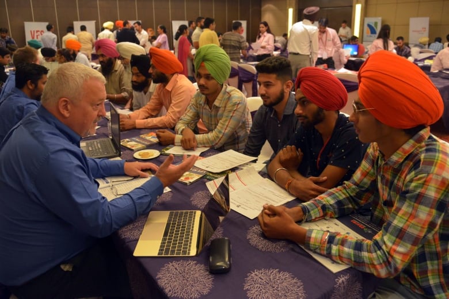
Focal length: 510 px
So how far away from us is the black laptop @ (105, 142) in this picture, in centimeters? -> 312.7
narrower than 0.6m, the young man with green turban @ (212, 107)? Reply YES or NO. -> YES.
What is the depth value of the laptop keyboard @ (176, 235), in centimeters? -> 197.8
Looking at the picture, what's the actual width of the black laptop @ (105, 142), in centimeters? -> 29.0
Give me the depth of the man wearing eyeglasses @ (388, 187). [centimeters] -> 193.1
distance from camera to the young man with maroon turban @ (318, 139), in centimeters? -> 254.2
